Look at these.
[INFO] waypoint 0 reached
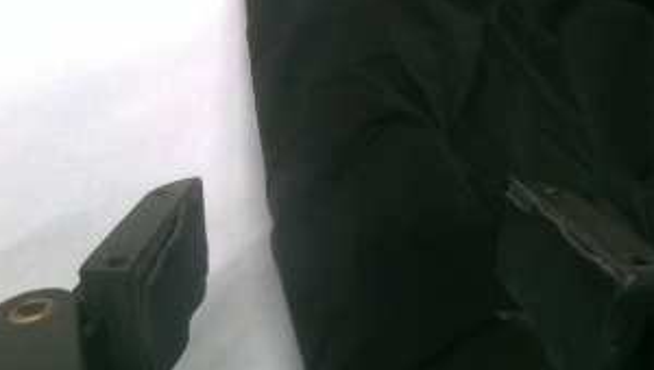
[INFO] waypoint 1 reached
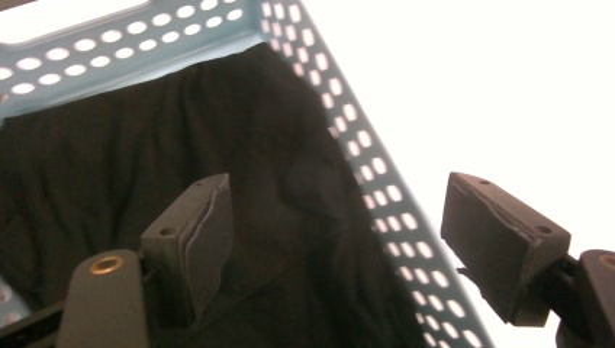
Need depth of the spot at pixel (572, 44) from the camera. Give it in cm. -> 27.7 cm.
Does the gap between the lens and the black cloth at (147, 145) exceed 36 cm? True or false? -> False.
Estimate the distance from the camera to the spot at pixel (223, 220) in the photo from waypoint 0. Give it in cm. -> 14.0 cm.
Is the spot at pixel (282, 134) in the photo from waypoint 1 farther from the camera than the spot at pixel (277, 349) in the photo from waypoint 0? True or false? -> True.
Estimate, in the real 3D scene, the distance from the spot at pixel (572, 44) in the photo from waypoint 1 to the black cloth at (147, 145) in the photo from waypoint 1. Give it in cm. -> 35.6 cm.
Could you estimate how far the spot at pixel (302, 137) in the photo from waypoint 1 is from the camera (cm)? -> 18.4 cm.
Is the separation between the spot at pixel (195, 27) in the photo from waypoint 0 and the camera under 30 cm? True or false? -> True.
